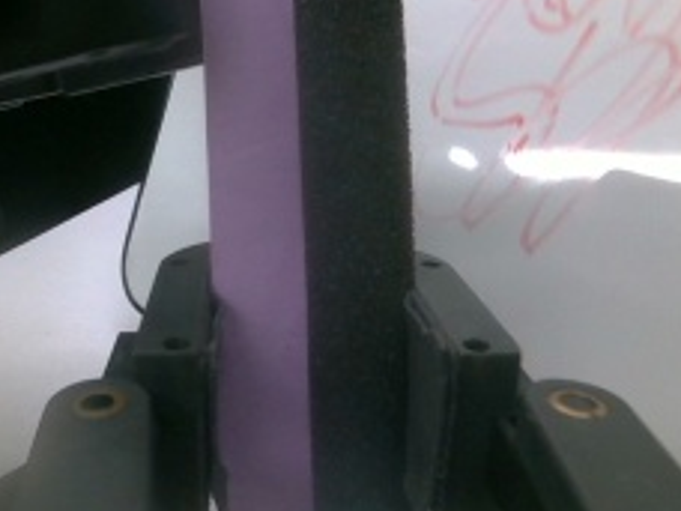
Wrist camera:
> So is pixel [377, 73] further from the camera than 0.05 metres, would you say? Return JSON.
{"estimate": true}
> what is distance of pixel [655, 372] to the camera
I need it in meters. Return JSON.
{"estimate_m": 0.165}
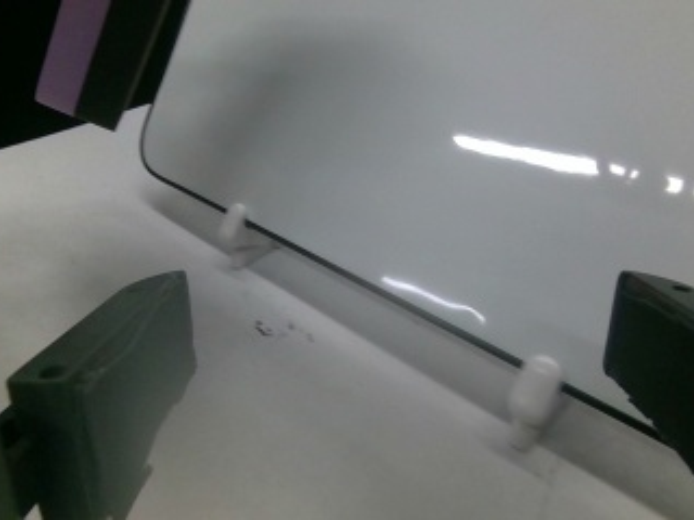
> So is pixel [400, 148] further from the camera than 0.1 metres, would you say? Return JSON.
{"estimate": true}
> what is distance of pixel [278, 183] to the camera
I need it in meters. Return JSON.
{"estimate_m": 0.240}
